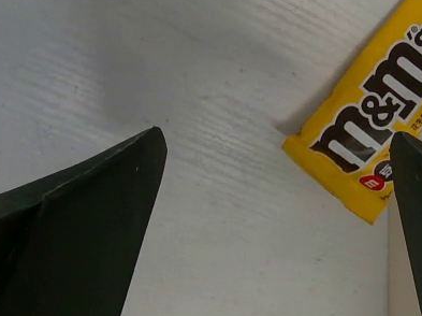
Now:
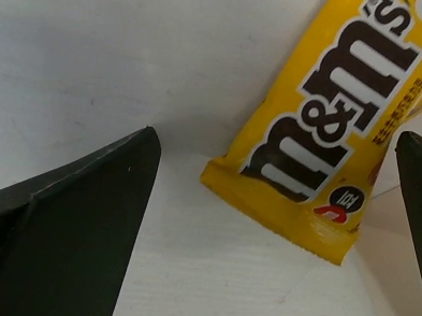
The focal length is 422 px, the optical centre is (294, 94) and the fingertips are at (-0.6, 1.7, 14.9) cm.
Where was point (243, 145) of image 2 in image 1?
[315, 125]
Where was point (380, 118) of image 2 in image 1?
[417, 111]
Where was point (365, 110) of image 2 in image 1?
[406, 105]
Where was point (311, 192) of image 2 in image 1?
[362, 164]
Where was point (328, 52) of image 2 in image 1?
[381, 62]
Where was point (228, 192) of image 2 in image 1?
[300, 160]
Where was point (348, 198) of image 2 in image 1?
[388, 169]
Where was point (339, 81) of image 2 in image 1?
[389, 83]
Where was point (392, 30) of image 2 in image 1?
out of view
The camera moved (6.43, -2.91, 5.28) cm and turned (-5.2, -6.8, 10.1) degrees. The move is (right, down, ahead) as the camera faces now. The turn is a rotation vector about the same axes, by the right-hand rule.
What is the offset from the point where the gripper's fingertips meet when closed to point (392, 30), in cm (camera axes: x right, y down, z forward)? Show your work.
In image 1: out of view, so can't triangulate
Depth by eye ≈ 14.1 cm
Right of the camera = (x - centre x) × depth / focal length = (392 - 294) × 14.1 / 422 = 3.3 cm
Down from the camera = (y - centre y) × depth / focal length = (30 - 94) × 14.1 / 422 = -2.1 cm
From the fingertips = (right, down, depth) - fingertips = (3.3, -2.1, 14.1) - (-0.6, 1.7, 14.9) = (3.9, -3.8, -0.8) cm
Between the fingers? no
